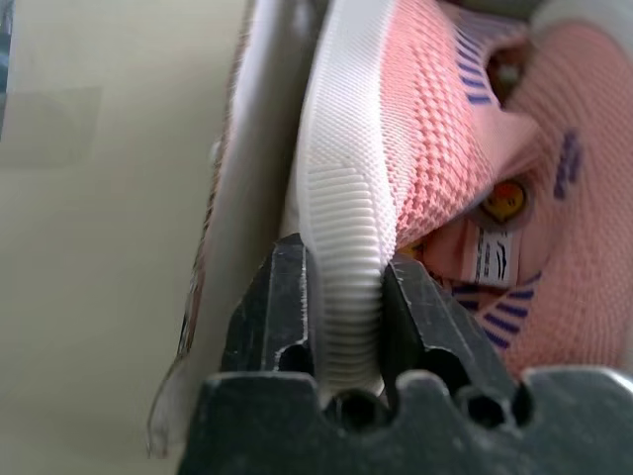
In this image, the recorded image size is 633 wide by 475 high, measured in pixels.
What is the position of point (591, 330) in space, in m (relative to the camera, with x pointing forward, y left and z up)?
(0.098, -0.071, -0.024)

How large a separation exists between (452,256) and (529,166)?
0.132ft

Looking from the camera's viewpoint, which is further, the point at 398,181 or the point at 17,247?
the point at 17,247

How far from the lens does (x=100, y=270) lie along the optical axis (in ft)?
0.520

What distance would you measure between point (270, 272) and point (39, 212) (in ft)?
0.463

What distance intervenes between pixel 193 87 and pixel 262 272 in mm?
130

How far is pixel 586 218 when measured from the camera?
11.0 cm

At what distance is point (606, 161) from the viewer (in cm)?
11.3

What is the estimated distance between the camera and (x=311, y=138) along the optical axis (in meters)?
0.095

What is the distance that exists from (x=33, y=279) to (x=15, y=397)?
1.79 inches

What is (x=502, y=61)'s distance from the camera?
15.4 cm

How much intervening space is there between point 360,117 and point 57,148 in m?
0.146

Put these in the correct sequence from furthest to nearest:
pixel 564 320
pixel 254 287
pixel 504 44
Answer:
1. pixel 504 44
2. pixel 564 320
3. pixel 254 287

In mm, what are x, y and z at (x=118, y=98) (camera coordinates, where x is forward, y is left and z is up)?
(176, 88, 63)

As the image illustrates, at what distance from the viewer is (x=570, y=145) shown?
0.410ft

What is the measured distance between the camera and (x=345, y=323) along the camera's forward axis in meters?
0.082

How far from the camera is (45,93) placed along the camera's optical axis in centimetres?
17.8

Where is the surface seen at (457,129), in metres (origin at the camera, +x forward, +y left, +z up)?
(0.120, -0.045, 0.033)

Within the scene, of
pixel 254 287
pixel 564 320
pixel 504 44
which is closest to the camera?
pixel 254 287

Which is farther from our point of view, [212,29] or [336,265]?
[212,29]

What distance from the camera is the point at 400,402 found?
0.059m

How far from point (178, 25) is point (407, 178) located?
14.8cm
